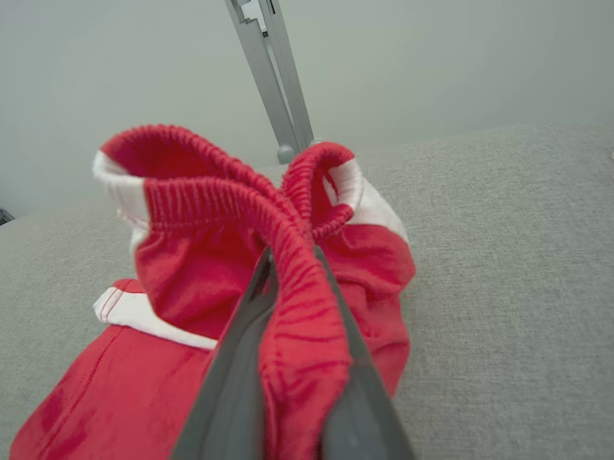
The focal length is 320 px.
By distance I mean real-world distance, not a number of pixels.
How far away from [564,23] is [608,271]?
18.29 inches

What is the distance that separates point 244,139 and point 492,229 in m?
0.540

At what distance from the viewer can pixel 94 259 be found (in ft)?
1.019

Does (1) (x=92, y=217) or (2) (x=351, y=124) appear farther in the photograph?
(2) (x=351, y=124)

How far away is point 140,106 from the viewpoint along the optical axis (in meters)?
0.623

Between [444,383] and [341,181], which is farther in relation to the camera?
[444,383]

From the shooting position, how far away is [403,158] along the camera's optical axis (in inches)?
12.40

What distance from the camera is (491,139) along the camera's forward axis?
1.010 ft

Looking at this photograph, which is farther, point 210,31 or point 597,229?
point 210,31

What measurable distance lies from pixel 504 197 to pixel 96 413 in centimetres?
30.7

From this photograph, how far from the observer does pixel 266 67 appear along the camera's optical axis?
1.793 ft

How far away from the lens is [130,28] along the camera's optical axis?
516 mm

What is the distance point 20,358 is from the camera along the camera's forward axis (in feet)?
0.782

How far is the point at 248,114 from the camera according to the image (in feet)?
2.017

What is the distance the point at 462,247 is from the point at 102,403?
0.247m

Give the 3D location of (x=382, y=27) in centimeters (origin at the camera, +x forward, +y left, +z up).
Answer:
(48.6, -11.5, 30.8)

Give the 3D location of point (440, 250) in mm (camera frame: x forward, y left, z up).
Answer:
(217, -88, -14)
